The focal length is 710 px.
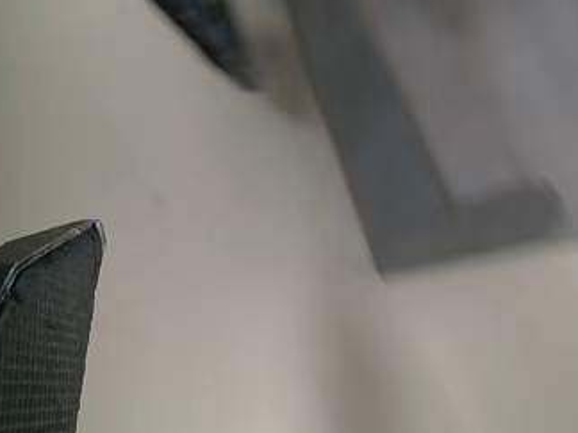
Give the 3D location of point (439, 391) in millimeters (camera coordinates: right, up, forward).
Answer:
(40, -46, 188)

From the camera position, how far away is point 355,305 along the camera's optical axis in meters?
0.203

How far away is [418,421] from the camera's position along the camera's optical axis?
0.183 metres

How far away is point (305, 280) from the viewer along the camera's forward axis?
20.8 cm

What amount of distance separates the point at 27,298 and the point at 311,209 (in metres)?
0.155

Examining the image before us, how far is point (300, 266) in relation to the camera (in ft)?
0.691

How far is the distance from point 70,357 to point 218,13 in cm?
13.6

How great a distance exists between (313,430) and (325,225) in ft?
0.213

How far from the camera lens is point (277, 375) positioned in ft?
0.621

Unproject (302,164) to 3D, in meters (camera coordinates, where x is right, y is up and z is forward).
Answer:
(0.004, 0.017, 0.233)

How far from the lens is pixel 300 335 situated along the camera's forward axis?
19.7 cm

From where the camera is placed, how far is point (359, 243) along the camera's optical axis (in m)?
0.216

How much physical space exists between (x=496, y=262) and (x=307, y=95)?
87 millimetres

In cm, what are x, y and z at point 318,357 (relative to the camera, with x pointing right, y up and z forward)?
(0.8, -3.8, 19.3)

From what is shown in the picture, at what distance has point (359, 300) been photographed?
0.205m

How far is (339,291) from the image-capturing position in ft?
0.676
